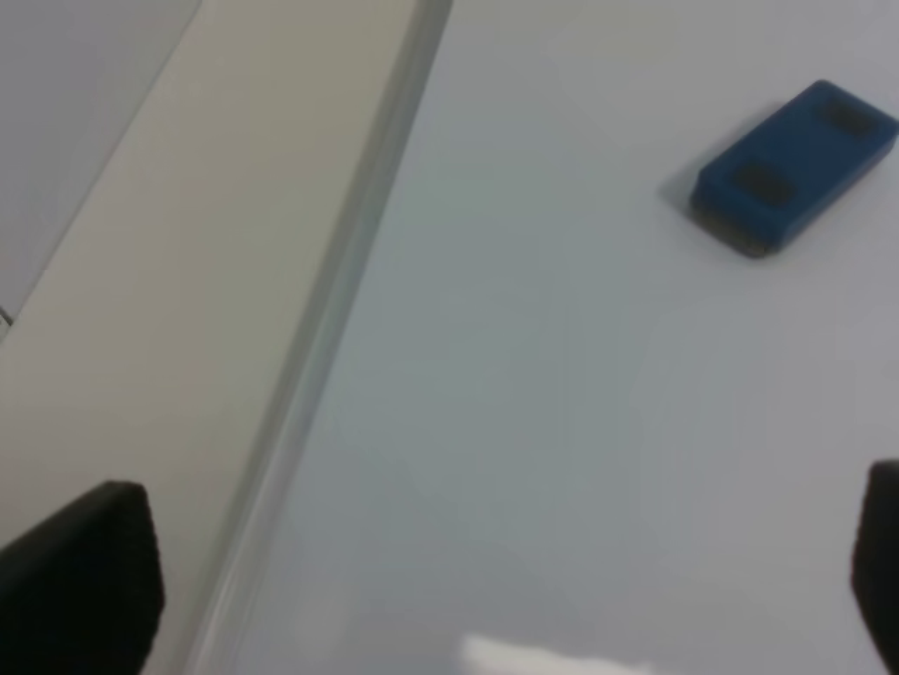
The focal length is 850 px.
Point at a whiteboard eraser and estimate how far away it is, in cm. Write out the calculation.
Position in the image: (794, 165)
Edge pixels: (713, 234), (861, 100)
Apparent size = √((861 − 713)² + (234 − 100)²) = 200 px
True size ≈ 10.4 cm
Distance from the camera = focal length × true size ÷ apparent size = 850 × 10.4 ÷ 200 = 44.2 cm
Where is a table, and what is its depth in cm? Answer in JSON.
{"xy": [170, 280], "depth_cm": 46.7}
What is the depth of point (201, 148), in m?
0.52
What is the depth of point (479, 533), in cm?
38.4
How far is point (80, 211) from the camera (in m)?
0.49
